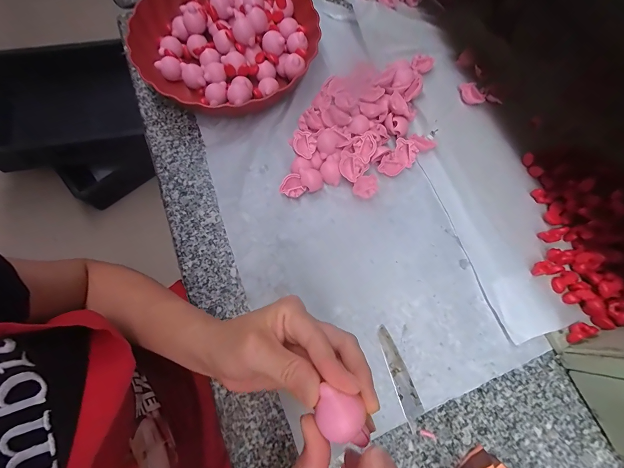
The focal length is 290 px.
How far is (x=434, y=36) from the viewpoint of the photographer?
16.65 inches

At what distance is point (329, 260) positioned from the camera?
341 millimetres

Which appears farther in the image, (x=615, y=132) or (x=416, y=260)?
(x=615, y=132)

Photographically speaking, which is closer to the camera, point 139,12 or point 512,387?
point 512,387

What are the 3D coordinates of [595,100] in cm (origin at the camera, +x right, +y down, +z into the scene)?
(36.7, -17.3, 37.7)

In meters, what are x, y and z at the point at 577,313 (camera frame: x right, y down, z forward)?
(0.296, 0.089, 0.324)

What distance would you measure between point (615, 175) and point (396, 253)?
247 mm

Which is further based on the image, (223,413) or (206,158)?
(206,158)

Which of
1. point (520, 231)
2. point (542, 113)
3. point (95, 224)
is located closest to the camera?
point (520, 231)

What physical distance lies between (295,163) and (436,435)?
338 mm

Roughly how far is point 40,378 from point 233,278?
0.602ft

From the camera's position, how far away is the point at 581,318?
1.056 feet

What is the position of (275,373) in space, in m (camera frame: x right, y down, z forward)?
(-0.023, 0.088, 0.184)

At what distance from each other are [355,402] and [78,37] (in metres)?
1.560

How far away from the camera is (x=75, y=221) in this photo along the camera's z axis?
1.295m

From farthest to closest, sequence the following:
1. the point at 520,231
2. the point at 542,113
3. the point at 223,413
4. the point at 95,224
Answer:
the point at 95,224, the point at 542,113, the point at 520,231, the point at 223,413

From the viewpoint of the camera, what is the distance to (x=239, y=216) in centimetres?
35.8

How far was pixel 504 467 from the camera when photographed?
0.291 meters

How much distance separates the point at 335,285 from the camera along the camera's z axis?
33.6 centimetres

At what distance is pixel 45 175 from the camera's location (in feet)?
3.728

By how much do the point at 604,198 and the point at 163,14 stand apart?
608mm

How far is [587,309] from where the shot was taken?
316 mm

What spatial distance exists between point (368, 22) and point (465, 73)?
0.154 meters
